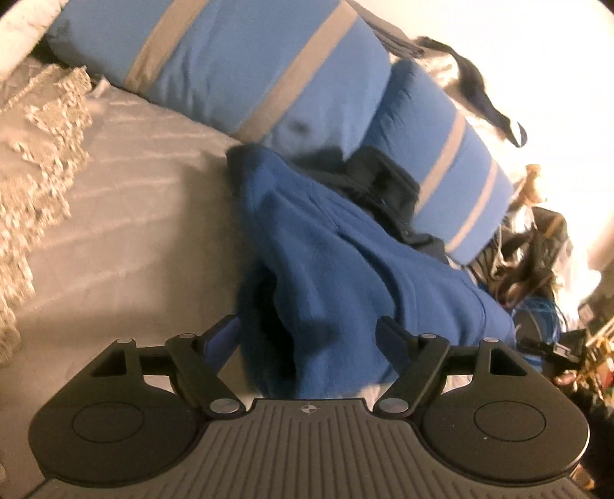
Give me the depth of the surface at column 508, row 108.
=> From the viewpoint of this photo, the surface at column 508, row 108 is 62.4 centimeters away.
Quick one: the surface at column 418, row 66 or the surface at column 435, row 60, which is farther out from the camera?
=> Between the surface at column 435, row 60 and the surface at column 418, row 66, the object deeper in the scene is the surface at column 435, row 60.
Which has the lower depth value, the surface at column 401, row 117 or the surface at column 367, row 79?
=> In the comparison between the surface at column 401, row 117 and the surface at column 367, row 79, the closer to the camera is the surface at column 367, row 79.
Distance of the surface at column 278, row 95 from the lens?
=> The picture puts the surface at column 278, row 95 at a depth of 37.4 centimeters.
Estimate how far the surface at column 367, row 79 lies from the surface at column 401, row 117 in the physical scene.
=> The direct distance between the surface at column 401, row 117 and the surface at column 367, row 79 works out to 11.0 centimeters.
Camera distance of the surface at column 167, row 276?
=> From where the picture was taken, the surface at column 167, row 276 is about 20.0 centimeters away.
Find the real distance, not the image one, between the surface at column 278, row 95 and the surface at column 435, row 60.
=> Straight-line distance, the surface at column 278, row 95 to the surface at column 435, row 60: 48.1 centimeters.
